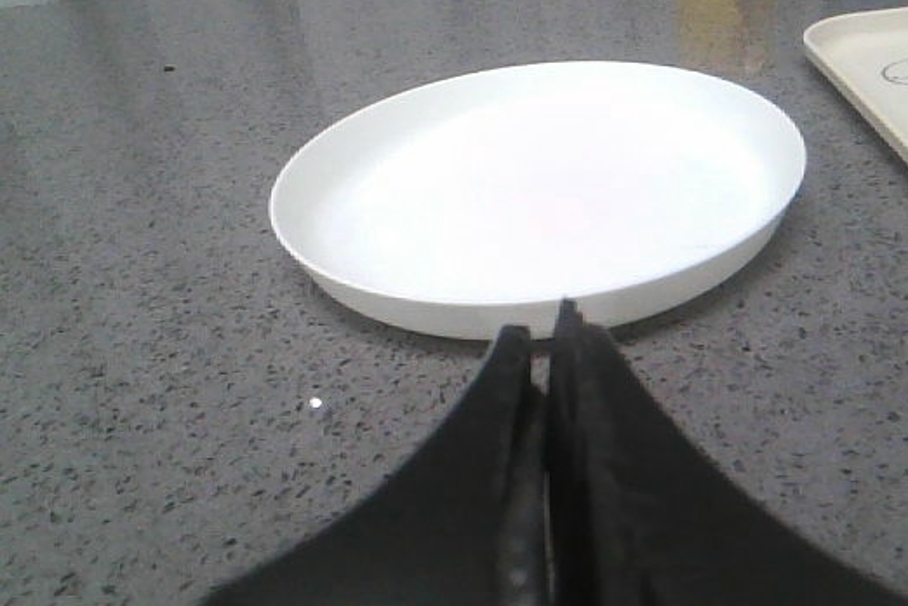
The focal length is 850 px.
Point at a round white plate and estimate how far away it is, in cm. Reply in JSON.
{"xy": [538, 188], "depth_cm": 32.2}
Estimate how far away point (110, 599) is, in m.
0.177
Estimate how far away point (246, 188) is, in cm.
35.6
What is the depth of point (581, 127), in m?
0.367
